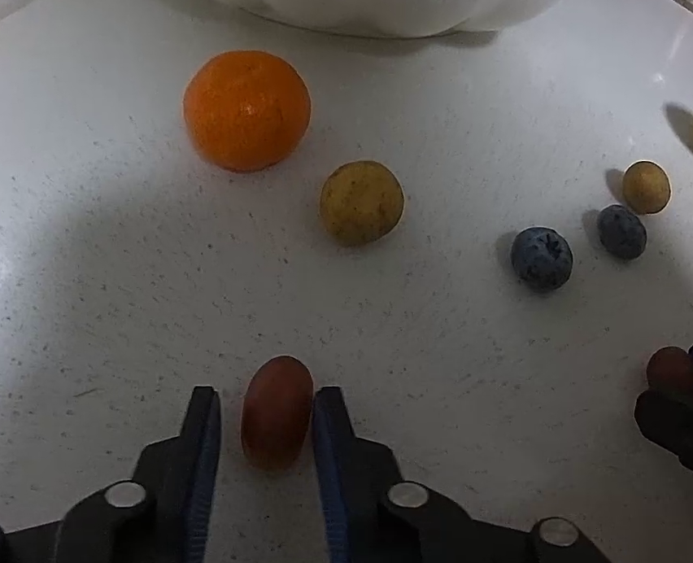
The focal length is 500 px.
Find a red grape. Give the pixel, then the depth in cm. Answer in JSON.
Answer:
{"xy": [276, 411], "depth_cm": 11.9}

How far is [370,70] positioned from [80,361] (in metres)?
0.175

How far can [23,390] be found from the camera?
122 millimetres

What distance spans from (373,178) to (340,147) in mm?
41

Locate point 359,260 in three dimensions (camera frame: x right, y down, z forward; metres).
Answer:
(0.004, -0.007, 0.161)

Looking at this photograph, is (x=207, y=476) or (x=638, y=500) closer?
(x=207, y=476)

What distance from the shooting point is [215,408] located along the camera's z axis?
0.360 feet

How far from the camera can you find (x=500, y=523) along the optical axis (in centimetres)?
12.3

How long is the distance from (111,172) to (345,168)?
0.288 ft

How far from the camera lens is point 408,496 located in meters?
0.079

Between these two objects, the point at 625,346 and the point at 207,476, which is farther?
the point at 625,346

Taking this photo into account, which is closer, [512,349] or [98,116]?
[512,349]

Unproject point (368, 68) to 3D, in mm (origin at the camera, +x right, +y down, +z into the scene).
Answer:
(13, -98, 218)

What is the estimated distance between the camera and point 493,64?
0.775 feet

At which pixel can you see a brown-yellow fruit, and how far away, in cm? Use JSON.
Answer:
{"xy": [362, 201], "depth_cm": 15.1}

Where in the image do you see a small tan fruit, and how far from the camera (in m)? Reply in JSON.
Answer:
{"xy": [646, 186], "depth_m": 0.183}

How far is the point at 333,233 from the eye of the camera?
0.517 ft

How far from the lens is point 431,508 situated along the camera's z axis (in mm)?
76

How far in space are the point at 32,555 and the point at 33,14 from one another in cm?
30.2

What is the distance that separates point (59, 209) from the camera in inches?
6.16
